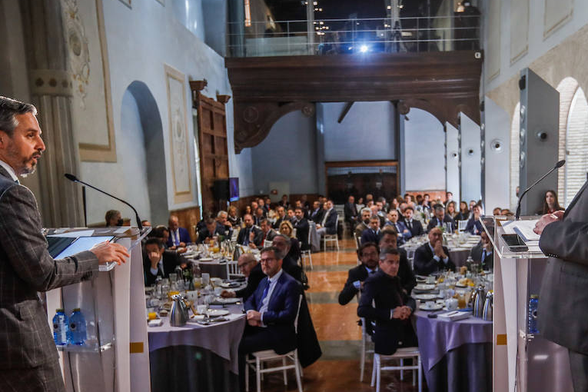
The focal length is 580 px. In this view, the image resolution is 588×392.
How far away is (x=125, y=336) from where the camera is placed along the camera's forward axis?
2493 millimetres

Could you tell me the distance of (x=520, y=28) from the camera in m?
11.2

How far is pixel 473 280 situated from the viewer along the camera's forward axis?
527 centimetres

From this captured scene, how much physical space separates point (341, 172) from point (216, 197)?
8.08m

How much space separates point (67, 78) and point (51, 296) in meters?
4.27

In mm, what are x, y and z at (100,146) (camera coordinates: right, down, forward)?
(-2700, -667, 8557)

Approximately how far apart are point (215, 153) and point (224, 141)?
0.84 m

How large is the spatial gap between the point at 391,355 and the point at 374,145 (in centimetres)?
1706

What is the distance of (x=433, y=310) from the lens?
182 inches

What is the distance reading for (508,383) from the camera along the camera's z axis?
2.39m

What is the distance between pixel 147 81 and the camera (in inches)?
411

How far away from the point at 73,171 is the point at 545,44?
7601 mm

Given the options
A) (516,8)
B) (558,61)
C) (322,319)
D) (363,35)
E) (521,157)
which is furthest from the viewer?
(363,35)

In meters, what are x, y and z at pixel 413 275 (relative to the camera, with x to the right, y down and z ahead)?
(1.15, 0.77, 5.49)

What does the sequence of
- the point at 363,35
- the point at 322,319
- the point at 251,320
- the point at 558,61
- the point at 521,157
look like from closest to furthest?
the point at 251,320 → the point at 521,157 → the point at 322,319 → the point at 558,61 → the point at 363,35

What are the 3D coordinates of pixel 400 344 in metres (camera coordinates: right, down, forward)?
(0.90, 1.26, 4.77)

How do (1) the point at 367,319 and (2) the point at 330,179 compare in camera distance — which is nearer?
(1) the point at 367,319

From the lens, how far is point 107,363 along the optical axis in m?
2.54

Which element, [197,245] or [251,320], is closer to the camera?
[251,320]

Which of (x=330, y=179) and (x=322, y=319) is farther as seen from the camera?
(x=330, y=179)

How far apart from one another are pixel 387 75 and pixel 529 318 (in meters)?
12.8

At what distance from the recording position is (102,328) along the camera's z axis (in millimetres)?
2527

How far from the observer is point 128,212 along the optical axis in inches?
385
